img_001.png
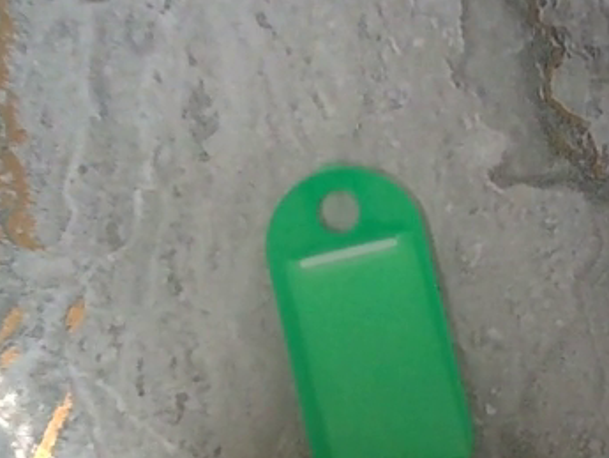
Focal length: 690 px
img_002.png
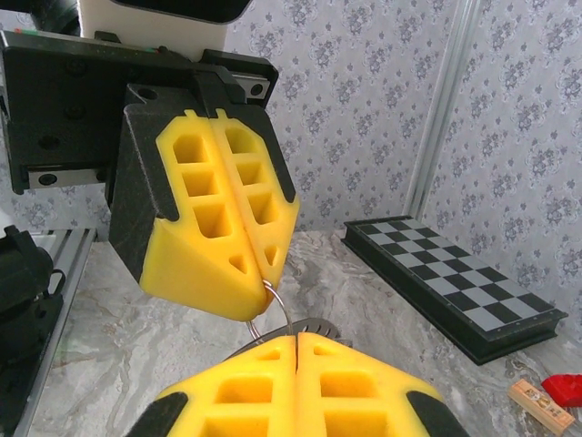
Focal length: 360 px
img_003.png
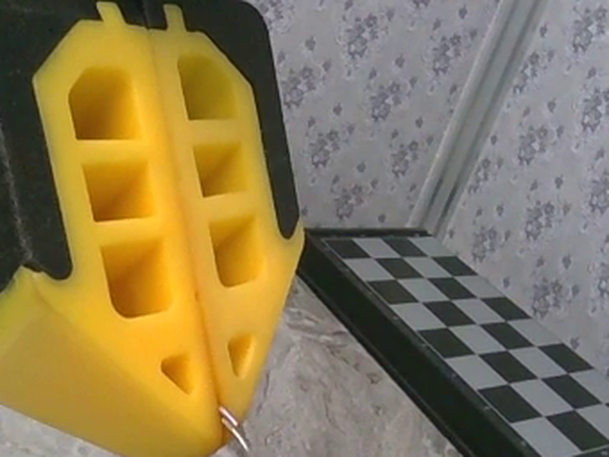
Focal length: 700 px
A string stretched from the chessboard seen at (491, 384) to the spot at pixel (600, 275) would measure 22.9 cm.
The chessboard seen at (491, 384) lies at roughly 57.8 cm from the camera.
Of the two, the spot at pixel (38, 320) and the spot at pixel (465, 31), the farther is the spot at pixel (465, 31).
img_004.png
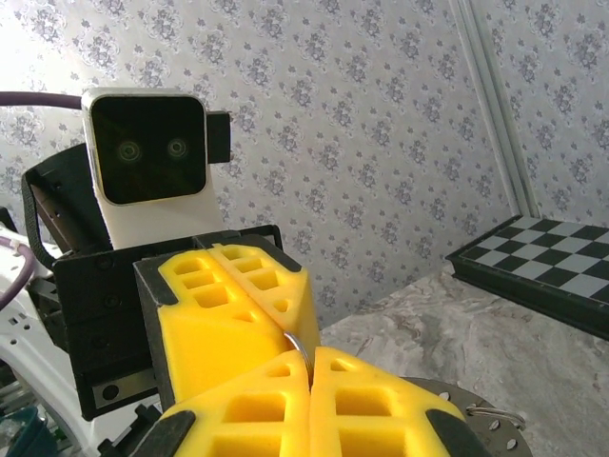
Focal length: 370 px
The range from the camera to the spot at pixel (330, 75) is 69.6 cm.
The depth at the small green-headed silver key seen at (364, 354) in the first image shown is 9.4 cm.
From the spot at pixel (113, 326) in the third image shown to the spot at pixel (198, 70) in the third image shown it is 4.5 cm.
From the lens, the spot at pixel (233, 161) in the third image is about 11.4 cm away.
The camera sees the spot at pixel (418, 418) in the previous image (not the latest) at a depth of 57.5 cm.
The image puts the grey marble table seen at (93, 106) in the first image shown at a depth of 10.2 cm.
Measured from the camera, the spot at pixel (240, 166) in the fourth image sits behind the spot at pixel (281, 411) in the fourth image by 62.4 cm.
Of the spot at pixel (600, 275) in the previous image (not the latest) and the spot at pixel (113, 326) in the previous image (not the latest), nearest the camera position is the spot at pixel (113, 326) in the previous image (not the latest).
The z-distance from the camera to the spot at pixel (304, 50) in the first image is 10.1 cm.
